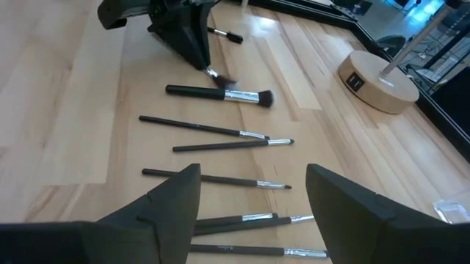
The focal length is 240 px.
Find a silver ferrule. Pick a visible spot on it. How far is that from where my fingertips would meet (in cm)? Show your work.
Where the fingertips would meet: at (255, 174), depth ~ 10.9 cm
Silver ferrule: at (233, 95), depth ~ 29.5 cm
Forward = object depth - fingertip depth = 29.5 - 10.9 = 18.6 cm
Right of the fingertips ~ -0.9 cm
Down from the fingertips ~ -6.6 cm
Distance = sqrt(forward**2 + right**2 + down**2) = sqrt(18.6**2 + (-0.9)**2 + (-6.6)**2) = 19.8 cm
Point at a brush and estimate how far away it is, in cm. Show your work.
Location: (261, 98)
Opposite edges: (168, 93), (274, 99)
Span in pixels = sqrt((274 - 168)**2 + (99 - 93)**2) = 106 px
Real span ~ 13.5 cm
Distance = focal length * real span / span in pixels = 240 * 13.5 / 106 = 30.6 cm
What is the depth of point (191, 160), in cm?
22.9
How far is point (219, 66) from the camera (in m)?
0.337
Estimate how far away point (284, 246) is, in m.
0.206
